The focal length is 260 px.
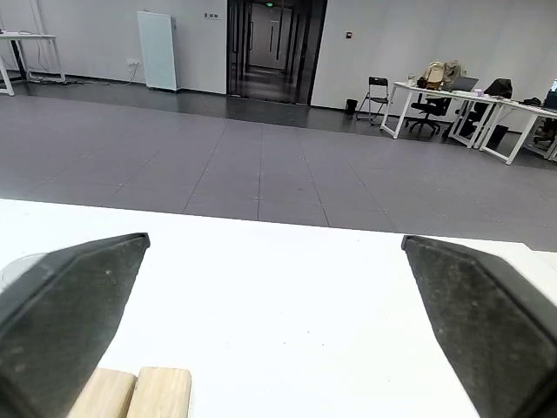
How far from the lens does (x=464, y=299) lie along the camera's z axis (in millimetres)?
67

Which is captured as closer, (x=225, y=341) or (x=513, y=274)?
(x=513, y=274)

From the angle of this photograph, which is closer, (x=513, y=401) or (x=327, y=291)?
(x=513, y=401)

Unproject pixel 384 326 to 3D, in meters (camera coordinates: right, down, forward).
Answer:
(0.116, 0.111, 0.286)

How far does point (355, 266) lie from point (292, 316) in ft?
0.428

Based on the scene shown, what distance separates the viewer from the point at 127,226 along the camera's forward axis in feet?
1.212

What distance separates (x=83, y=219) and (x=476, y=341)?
1.455 ft

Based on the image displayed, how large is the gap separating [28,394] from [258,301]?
251mm

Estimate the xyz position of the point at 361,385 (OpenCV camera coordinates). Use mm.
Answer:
(74, 141, 231)

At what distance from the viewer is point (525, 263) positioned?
0.429 meters

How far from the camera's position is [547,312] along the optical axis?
2.03 inches

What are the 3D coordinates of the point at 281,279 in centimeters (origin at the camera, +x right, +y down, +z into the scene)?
(0.6, 6.8, 32.5)

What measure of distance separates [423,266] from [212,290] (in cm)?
25.1

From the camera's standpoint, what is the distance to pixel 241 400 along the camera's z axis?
0.686 ft

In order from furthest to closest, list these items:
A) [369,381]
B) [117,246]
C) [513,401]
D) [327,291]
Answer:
[327,291], [369,381], [117,246], [513,401]

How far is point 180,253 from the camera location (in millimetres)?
339

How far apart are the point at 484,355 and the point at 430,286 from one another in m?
0.023

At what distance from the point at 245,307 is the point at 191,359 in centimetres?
7.3

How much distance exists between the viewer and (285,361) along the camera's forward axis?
240 mm

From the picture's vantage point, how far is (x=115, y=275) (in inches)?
3.03

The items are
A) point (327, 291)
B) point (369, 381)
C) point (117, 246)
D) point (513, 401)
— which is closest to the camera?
point (513, 401)

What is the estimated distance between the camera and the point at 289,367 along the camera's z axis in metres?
0.236

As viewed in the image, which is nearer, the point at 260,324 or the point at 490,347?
the point at 490,347
